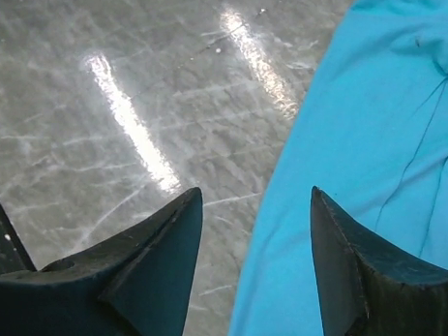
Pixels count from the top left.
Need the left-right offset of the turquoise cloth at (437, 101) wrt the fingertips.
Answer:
0.156 meters to the right
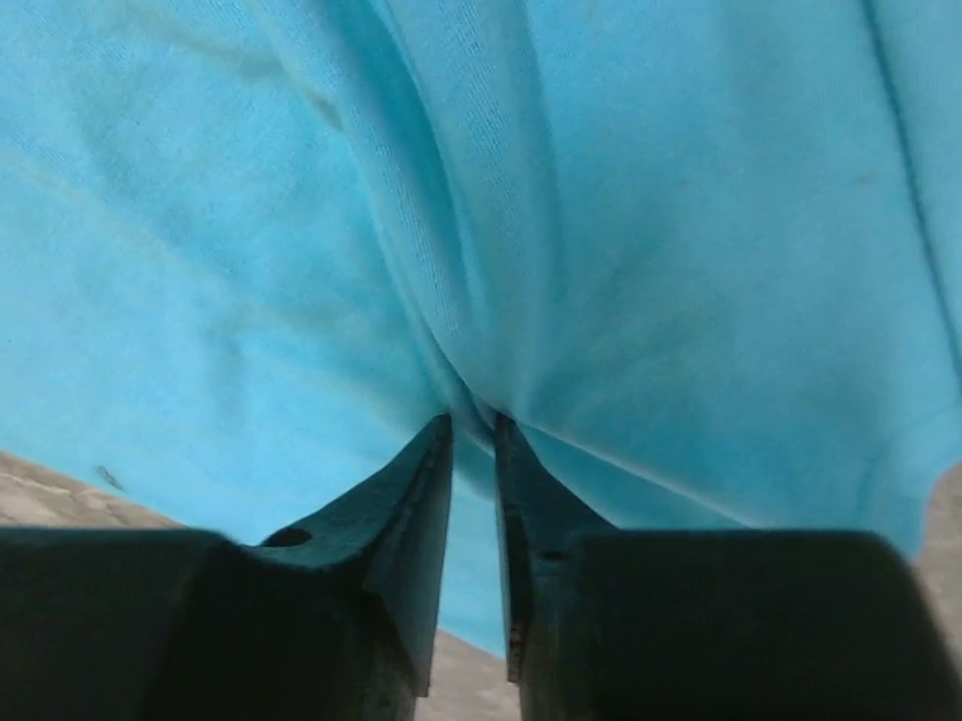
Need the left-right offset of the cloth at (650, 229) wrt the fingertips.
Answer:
0.037 meters to the right
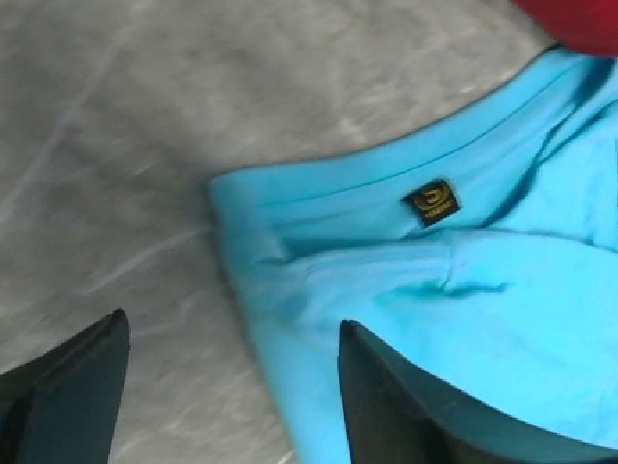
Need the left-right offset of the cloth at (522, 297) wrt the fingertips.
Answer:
0.134 meters to the right
